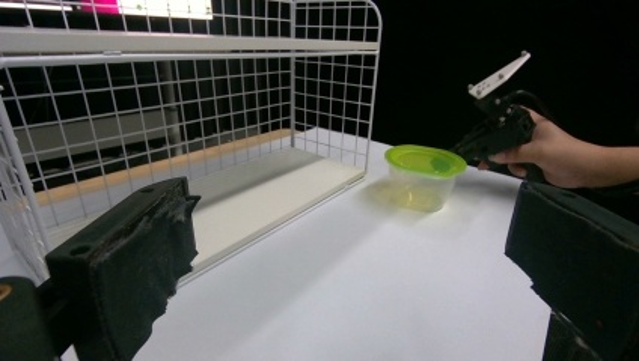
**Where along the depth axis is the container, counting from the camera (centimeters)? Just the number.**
37.9

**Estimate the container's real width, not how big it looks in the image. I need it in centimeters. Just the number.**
7.8

